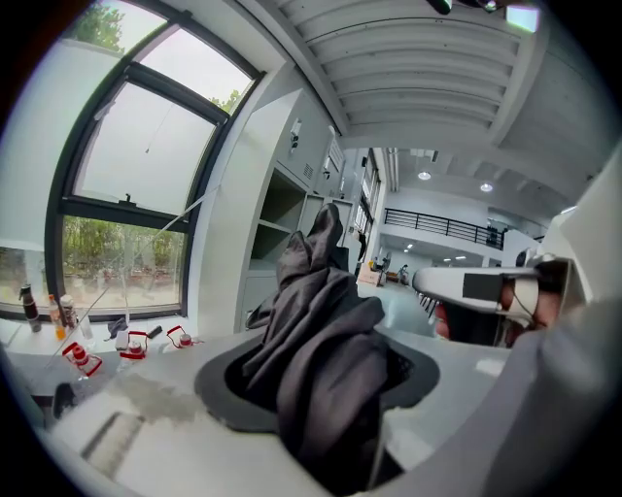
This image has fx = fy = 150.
In this image, which is closer: the surface at (217, 250) or the point at (321, 341)? Reply in plain English.
Answer:
The point at (321, 341).
I need the actual distance from the grey lockers at (277, 218) to the surface at (230, 292), not the on-screen one. [centimetres] Reply in plain English.
Answer:
Best guess: 48.5 cm.
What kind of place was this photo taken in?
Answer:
A large indoor space with white walls and a high ceiling.
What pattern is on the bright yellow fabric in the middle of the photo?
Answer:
The fabric is dark grey or black, not yellow, and looks plain.
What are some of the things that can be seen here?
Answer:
Dark bunched fabric, a window, bottles, lockers, a balcony railing and ceiling lights.
